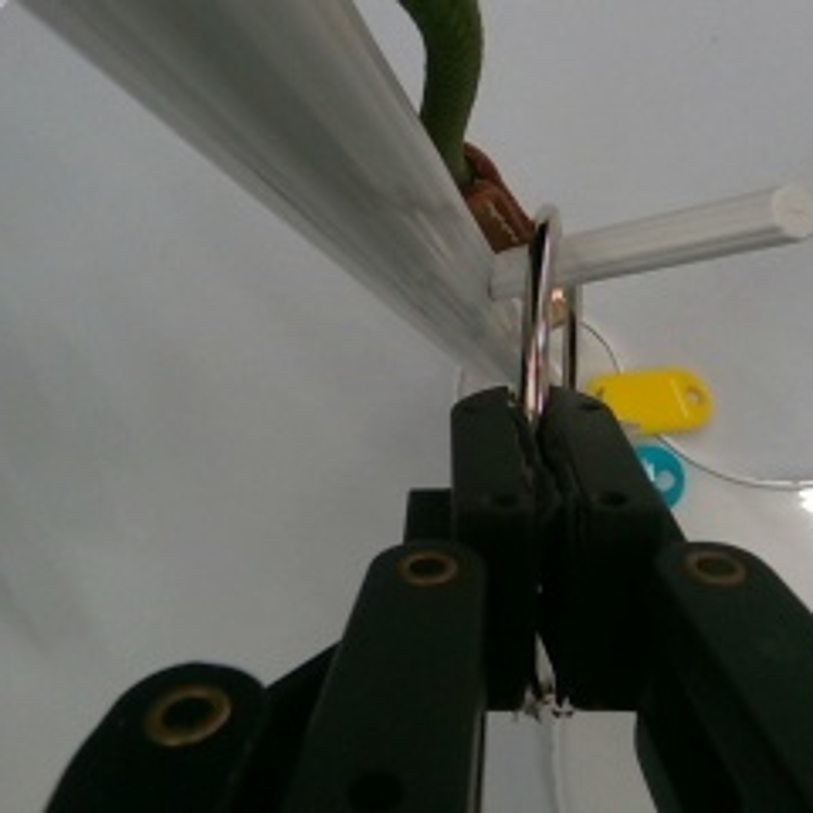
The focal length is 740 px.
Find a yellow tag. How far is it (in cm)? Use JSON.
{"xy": [662, 401], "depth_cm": 23.7}
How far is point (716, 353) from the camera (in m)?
0.25
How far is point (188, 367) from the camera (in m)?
0.29
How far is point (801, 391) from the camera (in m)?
0.24
